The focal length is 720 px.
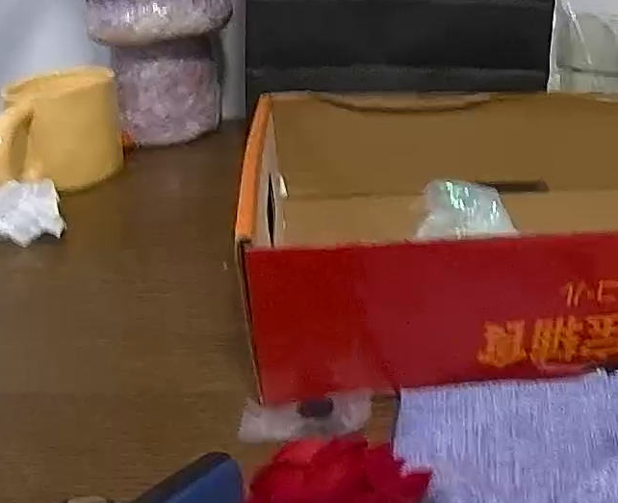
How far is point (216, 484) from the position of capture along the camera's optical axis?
12.7 centimetres

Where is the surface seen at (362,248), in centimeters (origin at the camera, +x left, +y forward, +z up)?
(-1.9, 25.2, 0.1)

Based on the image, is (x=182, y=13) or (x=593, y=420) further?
(x=182, y=13)

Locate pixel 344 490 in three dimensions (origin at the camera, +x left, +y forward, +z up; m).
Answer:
(-0.008, 0.178, -0.061)

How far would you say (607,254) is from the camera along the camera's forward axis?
0.839 feet

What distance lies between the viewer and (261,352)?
27.1cm

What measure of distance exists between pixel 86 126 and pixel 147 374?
0.910 ft

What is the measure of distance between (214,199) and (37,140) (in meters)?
0.151

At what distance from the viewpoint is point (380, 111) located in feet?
1.518

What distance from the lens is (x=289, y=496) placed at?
17.9cm

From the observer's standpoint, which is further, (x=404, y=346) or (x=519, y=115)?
(x=519, y=115)

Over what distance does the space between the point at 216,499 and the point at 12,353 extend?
245 millimetres

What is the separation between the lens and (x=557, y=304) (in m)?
0.265

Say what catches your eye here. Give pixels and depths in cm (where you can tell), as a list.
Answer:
- crumpled clear wrapper (466, 208)
- lilac knitted cloth (533, 465)
- cardboard box (571, 311): 26.7 cm

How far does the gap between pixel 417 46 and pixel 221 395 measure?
38.3cm

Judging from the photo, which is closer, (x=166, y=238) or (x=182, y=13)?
(x=166, y=238)

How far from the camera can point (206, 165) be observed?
0.576 m

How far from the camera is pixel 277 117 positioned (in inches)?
18.24
